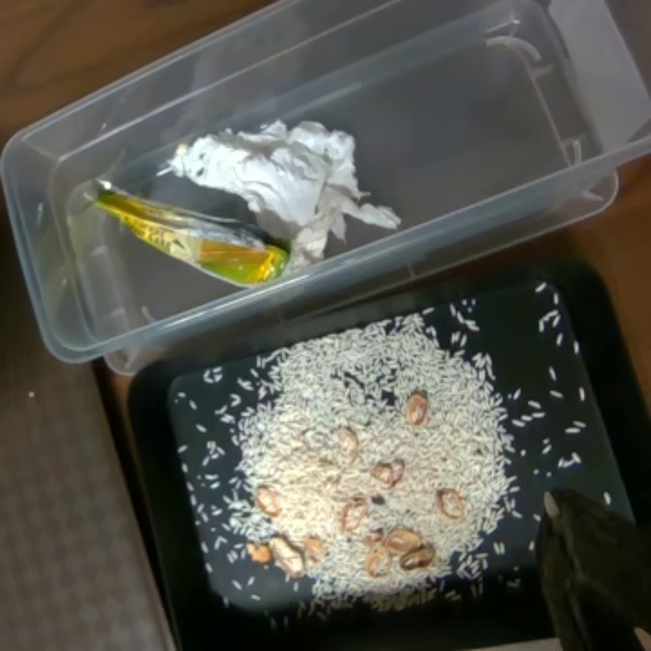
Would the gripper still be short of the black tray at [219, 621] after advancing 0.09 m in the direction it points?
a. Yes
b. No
a
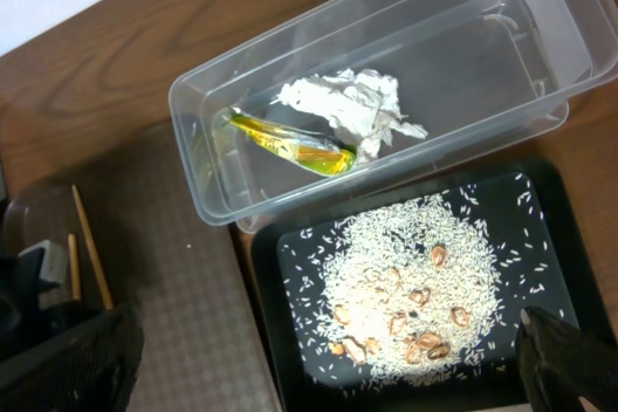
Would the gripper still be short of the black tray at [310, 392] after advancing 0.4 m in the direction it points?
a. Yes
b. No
b
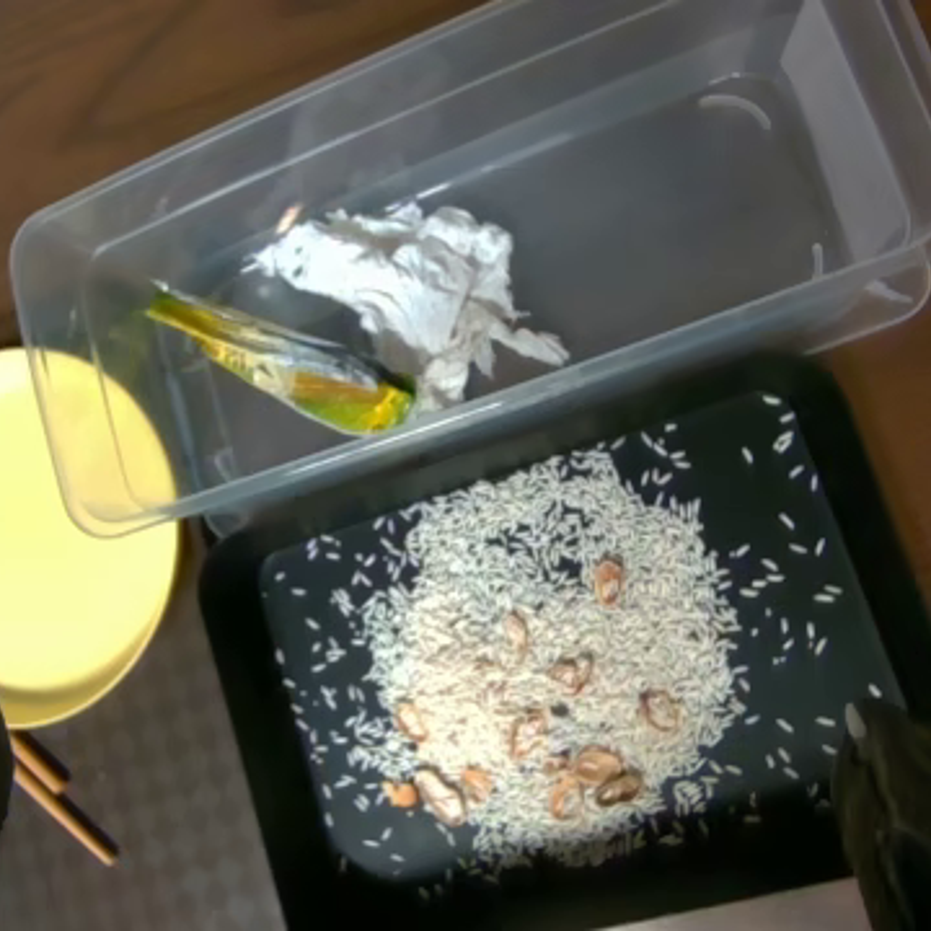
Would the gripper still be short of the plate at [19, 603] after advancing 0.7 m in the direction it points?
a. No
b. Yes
a
